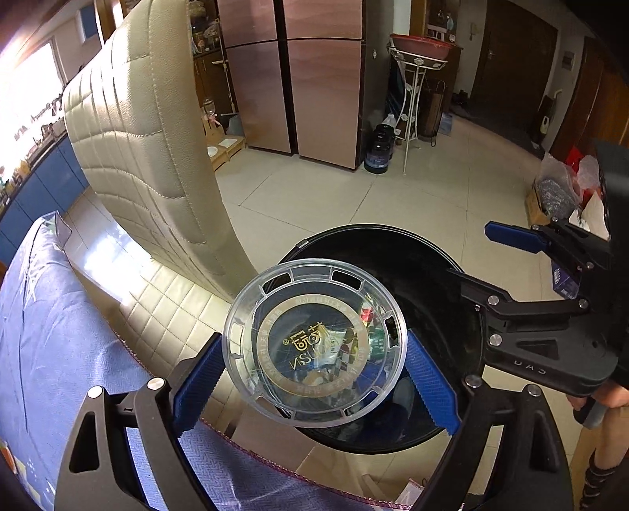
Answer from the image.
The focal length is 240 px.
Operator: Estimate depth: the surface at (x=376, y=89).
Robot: That's 109.5 centimeters.
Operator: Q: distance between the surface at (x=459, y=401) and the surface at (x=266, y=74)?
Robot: They're about 147.5 centimeters apart.
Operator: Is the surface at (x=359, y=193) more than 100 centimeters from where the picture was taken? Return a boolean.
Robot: true
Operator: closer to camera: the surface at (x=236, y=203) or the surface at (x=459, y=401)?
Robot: The surface at (x=459, y=401) is closer to the camera.
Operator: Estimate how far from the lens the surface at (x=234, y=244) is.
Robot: The depth is 27.7 centimeters.
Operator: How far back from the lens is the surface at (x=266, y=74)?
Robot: Approximately 99.0 centimeters.
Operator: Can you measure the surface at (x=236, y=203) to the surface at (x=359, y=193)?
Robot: Just about 67.8 centimeters.
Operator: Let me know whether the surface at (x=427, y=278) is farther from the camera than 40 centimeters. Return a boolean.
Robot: false
